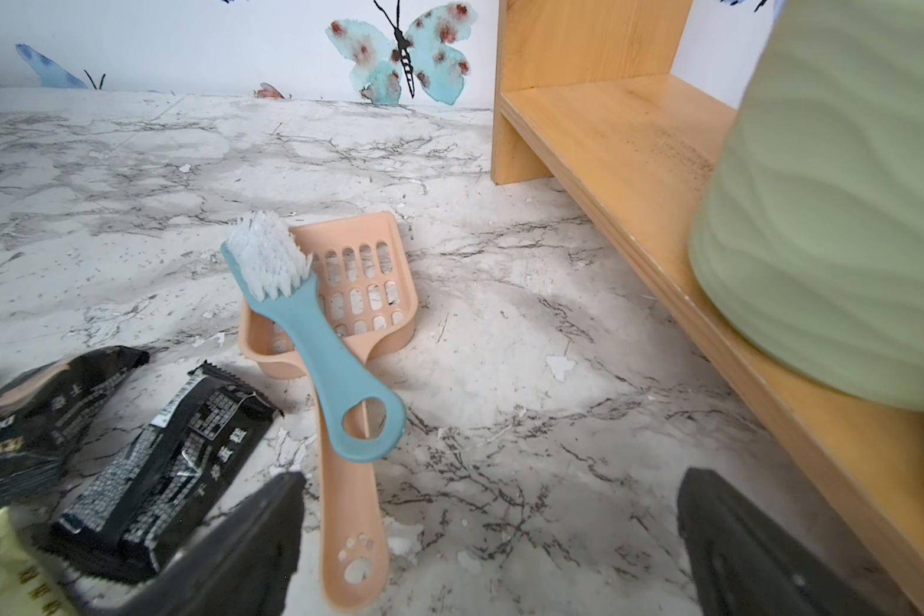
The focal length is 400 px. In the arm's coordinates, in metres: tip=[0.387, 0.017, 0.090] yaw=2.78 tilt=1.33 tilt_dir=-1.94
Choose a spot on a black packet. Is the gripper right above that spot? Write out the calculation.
Black packet: pixel (148, 499)
Going straight down, the gripper lands at: (476, 593)
Error right in the picture ≈ -0.126 m
Error up in the picture ≈ 0.022 m
Picture right, in the arm's axes = (cos(yaw), sin(yaw)) = (cos(2.78), sin(2.78)) = (-0.935, 0.354)
Picture up, in the arm's axes = (-sin(yaw), cos(yaw)) = (-0.354, -0.935)
Move = error right × picture right + error up × picture up = -0.126 × (-0.935, 0.354) + 0.022 × (-0.354, -0.935) = (0.110, -0.065) m
Target = tip + move = (0.387, 0.017) + (0.110, -0.065) = (0.497, -0.048) m
Distance to move = √(0.110² + (-0.065)²) = 0.128 m
Lined up (within 0.02 m)? 0.128 ≥ 0.02, so no
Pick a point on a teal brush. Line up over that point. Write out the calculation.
Teal brush: pixel (270, 268)
Going straight down, the gripper lands at: (476, 593)
Error right in the picture ≈ -0.110 m
Error up in the picture ≈ 0.116 m
Picture right, in the arm's axes = (cos(yaw), sin(yaw)) = (cos(2.78), sin(2.78)) = (-0.935, 0.354)
Picture up, in the arm's axes = (-sin(yaw), cos(yaw)) = (-0.354, -0.935)
Move = error right × picture right + error up × picture up = -0.110 × (-0.935, 0.354) + 0.116 × (-0.354, -0.935) = (0.062, -0.147) m
Target = tip + move = (0.387, 0.017) + (0.062, -0.147) = (0.449, -0.130) m
Distance to move = √(0.062² + (-0.147)²) = 0.160 m
Lined up before moving (within 0.02 m)? 0.160 ≥ 0.02, so no
